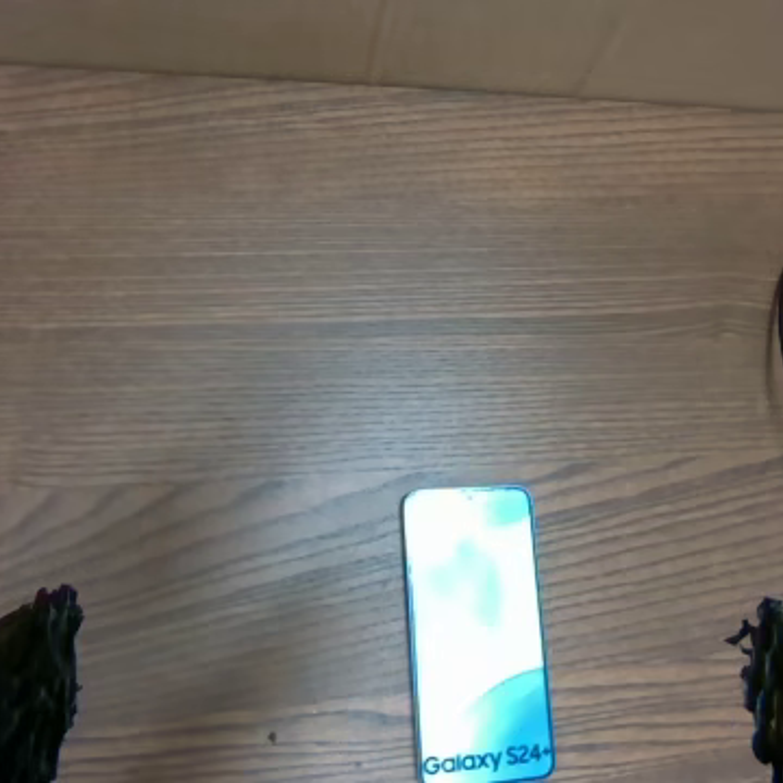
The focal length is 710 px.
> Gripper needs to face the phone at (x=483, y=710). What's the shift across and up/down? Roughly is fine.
3 centimeters right, 25 centimeters down
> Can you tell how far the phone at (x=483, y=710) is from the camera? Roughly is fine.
approx. 38 centimeters
